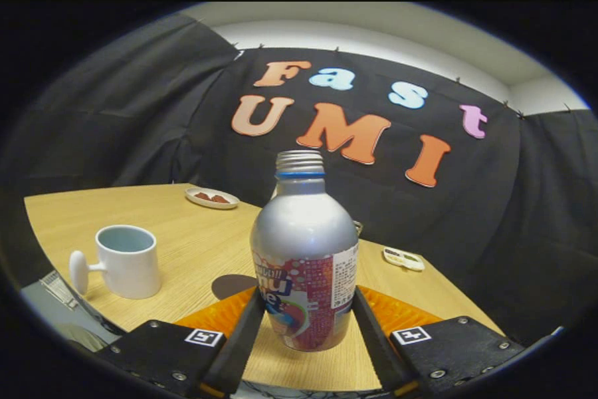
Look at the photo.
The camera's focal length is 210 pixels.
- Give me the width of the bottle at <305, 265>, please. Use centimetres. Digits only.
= 6.2
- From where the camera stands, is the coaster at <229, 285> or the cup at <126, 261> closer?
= cup
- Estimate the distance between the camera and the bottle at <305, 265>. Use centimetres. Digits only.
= 10.8
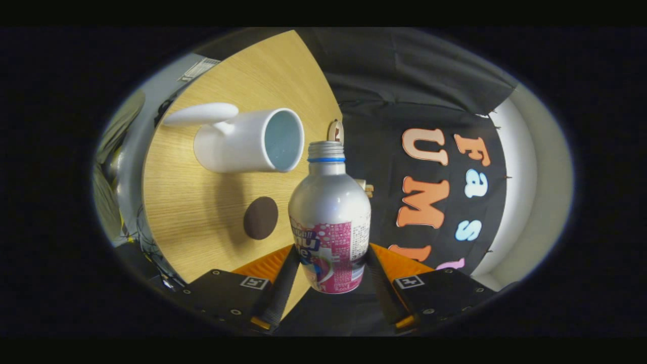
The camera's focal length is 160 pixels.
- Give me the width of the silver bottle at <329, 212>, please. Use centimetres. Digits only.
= 6.2
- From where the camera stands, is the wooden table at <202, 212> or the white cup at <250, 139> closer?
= white cup
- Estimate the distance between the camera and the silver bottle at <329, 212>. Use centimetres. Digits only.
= 10.7
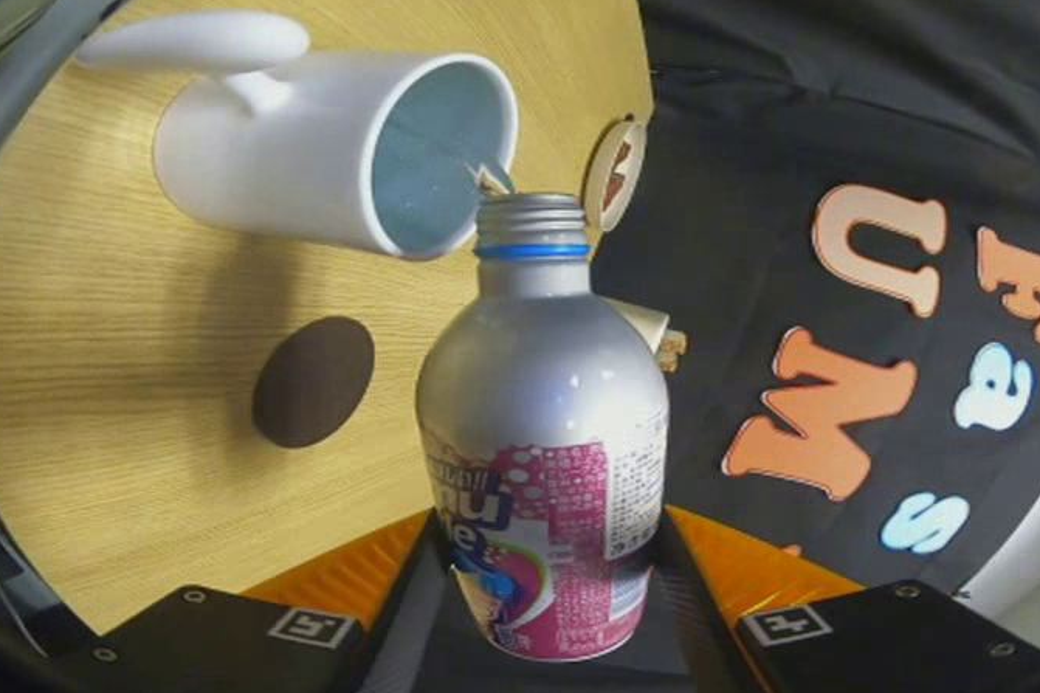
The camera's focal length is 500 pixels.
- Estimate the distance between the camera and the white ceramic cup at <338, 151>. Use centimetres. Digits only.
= 11.5
